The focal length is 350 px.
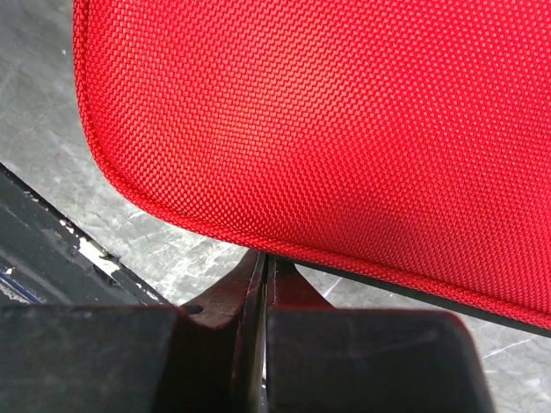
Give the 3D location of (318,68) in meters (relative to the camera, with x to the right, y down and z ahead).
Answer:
(0.012, -0.040, 0.099)

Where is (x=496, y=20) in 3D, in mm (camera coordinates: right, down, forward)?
(64, -54, 97)

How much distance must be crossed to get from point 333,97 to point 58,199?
0.636 feet

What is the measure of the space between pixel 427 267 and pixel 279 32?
0.084m

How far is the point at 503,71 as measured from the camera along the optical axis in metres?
0.099

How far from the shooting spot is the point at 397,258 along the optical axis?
0.108 metres

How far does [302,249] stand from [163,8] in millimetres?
84

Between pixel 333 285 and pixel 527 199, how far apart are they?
0.131 m

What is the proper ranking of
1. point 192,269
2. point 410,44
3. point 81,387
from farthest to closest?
point 192,269
point 410,44
point 81,387

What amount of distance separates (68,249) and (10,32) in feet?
0.421

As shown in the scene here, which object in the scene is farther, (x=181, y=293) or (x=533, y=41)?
(x=181, y=293)

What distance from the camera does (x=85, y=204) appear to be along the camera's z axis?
216mm

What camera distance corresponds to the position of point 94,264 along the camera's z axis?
0.227 meters

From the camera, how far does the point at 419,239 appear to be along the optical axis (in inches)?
4.16

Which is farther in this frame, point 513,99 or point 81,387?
point 513,99

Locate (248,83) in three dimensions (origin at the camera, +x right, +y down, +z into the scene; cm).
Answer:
(-0.8, -3.6, 10.1)

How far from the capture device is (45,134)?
0.204 m

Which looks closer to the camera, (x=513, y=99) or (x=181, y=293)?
(x=513, y=99)

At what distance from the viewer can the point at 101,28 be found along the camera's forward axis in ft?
0.337

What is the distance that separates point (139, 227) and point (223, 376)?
0.586ft

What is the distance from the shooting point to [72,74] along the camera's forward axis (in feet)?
0.631

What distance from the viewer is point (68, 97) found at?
196 mm

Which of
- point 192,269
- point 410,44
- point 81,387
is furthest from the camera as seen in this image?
point 192,269
